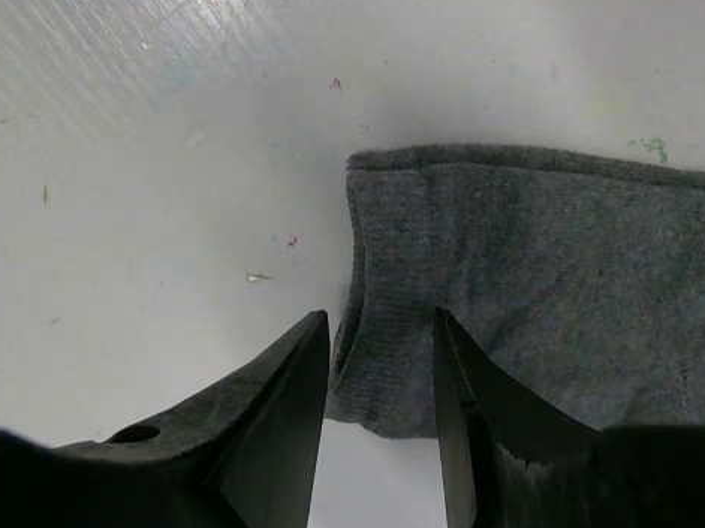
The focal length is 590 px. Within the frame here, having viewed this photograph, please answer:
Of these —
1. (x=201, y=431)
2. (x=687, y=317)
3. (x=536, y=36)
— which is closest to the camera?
(x=201, y=431)

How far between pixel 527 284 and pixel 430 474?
0.250 ft

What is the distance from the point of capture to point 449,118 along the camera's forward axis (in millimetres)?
140

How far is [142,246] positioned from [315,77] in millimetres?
66

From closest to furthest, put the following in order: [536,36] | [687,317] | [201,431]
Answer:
[201,431]
[536,36]
[687,317]

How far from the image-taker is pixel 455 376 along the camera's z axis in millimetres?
102

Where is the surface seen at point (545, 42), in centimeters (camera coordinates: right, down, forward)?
(4.4, -5.1, 13.0)

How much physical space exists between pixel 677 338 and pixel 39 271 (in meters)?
0.18

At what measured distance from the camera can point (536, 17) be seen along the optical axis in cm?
12.8

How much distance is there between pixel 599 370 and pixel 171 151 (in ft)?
0.43

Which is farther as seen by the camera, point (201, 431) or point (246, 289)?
point (246, 289)

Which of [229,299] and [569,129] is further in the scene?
[229,299]

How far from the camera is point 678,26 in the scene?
125mm

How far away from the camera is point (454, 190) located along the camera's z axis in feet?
0.46

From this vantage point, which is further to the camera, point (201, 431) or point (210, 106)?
point (210, 106)

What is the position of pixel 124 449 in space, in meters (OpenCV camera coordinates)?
(-0.026, 0.021, 0.069)

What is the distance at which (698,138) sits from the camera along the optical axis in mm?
136

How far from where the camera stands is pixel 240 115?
144 mm

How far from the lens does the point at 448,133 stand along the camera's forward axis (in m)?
0.14

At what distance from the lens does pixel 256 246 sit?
160mm

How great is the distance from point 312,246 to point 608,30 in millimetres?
89

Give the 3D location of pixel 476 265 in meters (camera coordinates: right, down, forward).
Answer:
(0.032, 0.000, 0.151)

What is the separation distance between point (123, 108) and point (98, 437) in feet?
0.36
